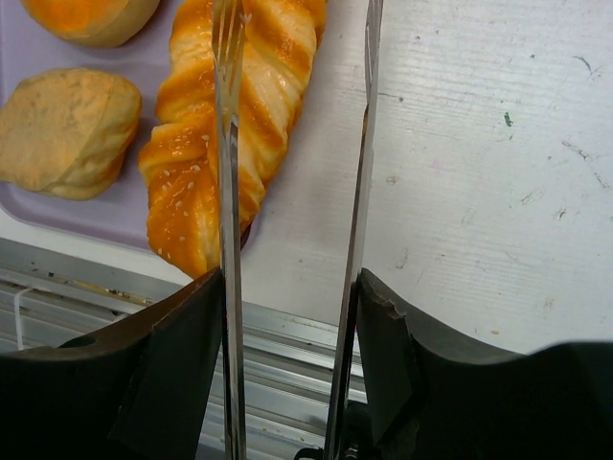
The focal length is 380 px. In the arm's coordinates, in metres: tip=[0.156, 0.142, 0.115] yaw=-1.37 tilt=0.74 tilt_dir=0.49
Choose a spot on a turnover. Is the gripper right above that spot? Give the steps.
Turnover: at (72, 129)
Going straight down, the gripper lands at: (337, 233)
Error right in the image ≈ -0.142 m
Error up in the image ≈ 0.063 m
Image right, in the arm's axes = (cos(yaw), sin(yaw)) = (cos(-1.37), sin(-1.37)) = (0.199, -0.980)
Image up, in the arm's axes = (-sin(yaw), cos(yaw)) = (0.980, 0.199)
Move = error right * image right + error up * image up = -0.142 * (0.199, -0.980) + 0.063 * (0.980, 0.199) = (0.033, 0.152) m
New position = tip + move = (0.156, 0.142) + (0.033, 0.152) = (0.189, 0.294) m
Length of the move = sqrt(0.033^2 + 0.152^2) = 0.156 m
Lined up (within 0.02 m)? 0.156 >= 0.02, so no
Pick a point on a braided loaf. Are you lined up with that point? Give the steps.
Braided loaf: at (261, 121)
Going straight down, the gripper lands at: (337, 233)
Error right in the image ≈ -0.030 m
Error up in the image ≈ 0.066 m
Image right, in the arm's axes = (cos(yaw), sin(yaw)) = (cos(-1.37), sin(-1.37)) = (0.199, -0.980)
Image up, in the arm's axes = (-sin(yaw), cos(yaw)) = (0.980, 0.199)
Move = error right * image right + error up * image up = -0.030 * (0.199, -0.980) + 0.066 * (0.980, 0.199) = (0.059, 0.043) m
New position = tip + move = (0.156, 0.142) + (0.059, 0.043) = (0.215, 0.185) m
Length of the move = sqrt(0.059^2 + 0.043^2) = 0.073 m
Lined up (within 0.02 m)? 0.073 >= 0.02, so no
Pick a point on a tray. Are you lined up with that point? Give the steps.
Tray: at (38, 221)
Going straight down, the gripper lands at: (337, 233)
Error right in the image ≈ -0.240 m
Error up in the image ≈ -0.002 m
Image right, in the arm's axes = (cos(yaw), sin(yaw)) = (cos(-1.37), sin(-1.37)) = (0.199, -0.980)
Image up, in the arm's axes = (-sin(yaw), cos(yaw)) = (0.980, 0.199)
Move = error right * image right + error up * image up = -0.240 * (0.199, -0.980) + (-0.002) * (0.980, 0.199) = (-0.050, 0.235) m
New position = tip + move = (0.156, 0.142) + (-0.050, 0.235) = (0.106, 0.377) m
Length of the move = sqrt((-0.050)^2 + 0.235^2) = 0.240 m
Lined up (within 0.02 m)? 0.240 >= 0.02, so no
